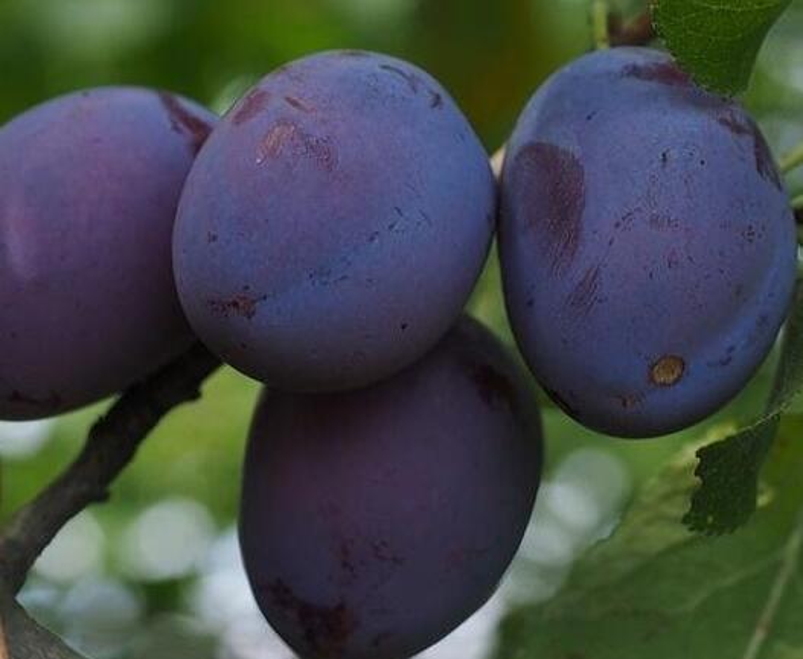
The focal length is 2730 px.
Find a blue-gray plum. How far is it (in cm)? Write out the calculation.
Position in the image: (643, 244)
Edges: (622, 49), (662, 432)
Size in the image = √((662 − 622)² + (432 − 49)²) = 385 px
Physical size ≈ 4.7 cm
Distance = focal length × physical size ÷ size in the image = 2730 × 4.7 ÷ 385 = 33.3 cm
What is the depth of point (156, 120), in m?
0.36
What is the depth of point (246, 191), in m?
0.32
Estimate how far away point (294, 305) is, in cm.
32.4
